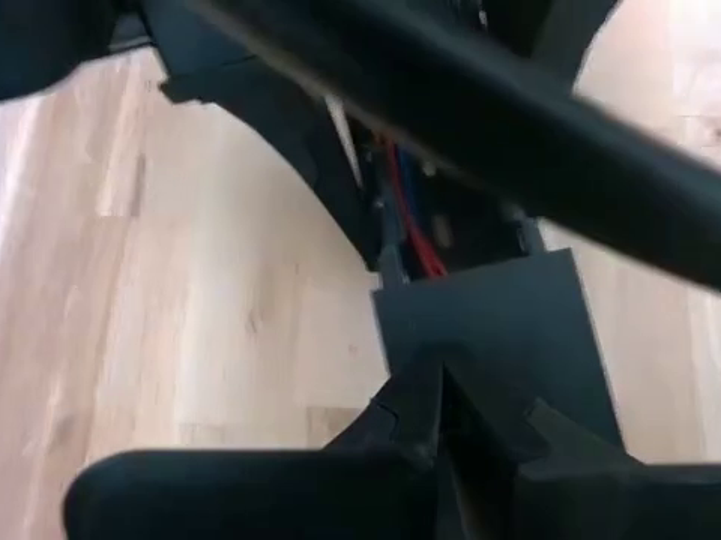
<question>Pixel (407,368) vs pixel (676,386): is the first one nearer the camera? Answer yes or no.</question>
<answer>yes</answer>
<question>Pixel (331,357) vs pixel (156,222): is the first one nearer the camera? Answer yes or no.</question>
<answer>yes</answer>
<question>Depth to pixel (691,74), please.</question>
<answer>15.3 centimetres</answer>
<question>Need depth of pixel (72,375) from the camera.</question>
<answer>16.5 centimetres</answer>
